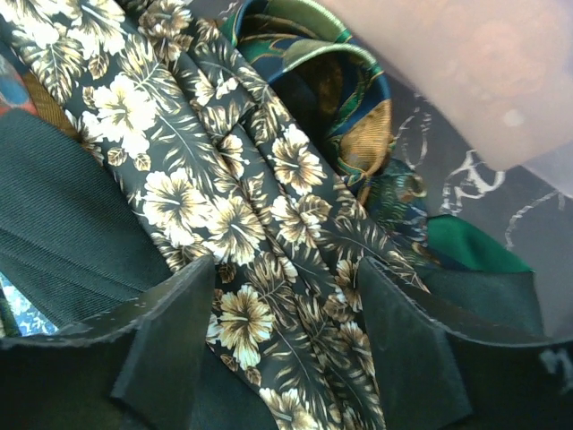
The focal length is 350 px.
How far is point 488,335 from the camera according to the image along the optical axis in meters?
0.07

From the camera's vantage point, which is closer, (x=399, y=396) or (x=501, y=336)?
(x=501, y=336)

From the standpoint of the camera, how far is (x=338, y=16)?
15.0 cm

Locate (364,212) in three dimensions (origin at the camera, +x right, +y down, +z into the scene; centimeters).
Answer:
(2.8, -0.2, 13.3)

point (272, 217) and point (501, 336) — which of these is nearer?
point (501, 336)

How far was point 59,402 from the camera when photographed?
55mm

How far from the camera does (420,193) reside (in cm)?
18.8

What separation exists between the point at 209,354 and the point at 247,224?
0.05 m

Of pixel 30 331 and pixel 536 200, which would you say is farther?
pixel 536 200

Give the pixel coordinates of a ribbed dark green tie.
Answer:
(63, 233)

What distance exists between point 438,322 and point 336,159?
9.5 cm

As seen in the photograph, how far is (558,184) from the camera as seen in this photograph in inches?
7.95

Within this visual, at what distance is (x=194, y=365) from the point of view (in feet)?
0.39

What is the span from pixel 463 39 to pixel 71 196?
15.3 centimetres

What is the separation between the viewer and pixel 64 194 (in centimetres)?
13.0

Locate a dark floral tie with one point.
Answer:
(233, 215)

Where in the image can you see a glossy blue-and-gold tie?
[349, 98]

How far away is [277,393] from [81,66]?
14.6 centimetres

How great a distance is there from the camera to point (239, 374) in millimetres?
134

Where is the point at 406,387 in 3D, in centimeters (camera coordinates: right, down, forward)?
(3.0, 4.4, 9.1)
